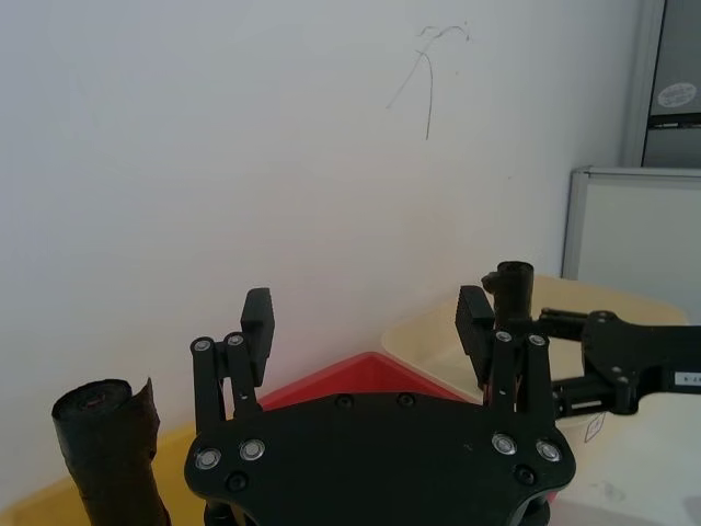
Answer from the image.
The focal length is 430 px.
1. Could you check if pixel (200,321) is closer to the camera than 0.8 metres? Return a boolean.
True
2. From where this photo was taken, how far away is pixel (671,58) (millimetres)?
~839 millimetres.
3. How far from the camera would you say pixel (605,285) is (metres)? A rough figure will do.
~0.76 metres.
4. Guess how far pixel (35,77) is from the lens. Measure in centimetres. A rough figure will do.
~30 centimetres.
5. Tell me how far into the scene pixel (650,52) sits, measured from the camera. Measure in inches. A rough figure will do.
~34 inches.
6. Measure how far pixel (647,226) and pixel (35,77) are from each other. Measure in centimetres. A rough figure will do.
~82 centimetres.
